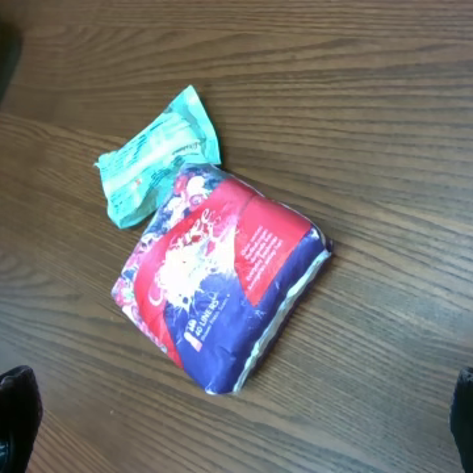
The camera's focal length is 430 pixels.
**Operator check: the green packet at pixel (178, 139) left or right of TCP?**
left

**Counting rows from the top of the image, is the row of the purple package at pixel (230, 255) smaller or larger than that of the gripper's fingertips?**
smaller

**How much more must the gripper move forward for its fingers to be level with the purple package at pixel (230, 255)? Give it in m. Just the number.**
0.181

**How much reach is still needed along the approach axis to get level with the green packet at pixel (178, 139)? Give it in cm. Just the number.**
28.6

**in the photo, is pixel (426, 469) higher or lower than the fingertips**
lower

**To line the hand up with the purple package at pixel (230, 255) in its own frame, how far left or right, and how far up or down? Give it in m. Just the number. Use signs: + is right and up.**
-0.010, -0.059

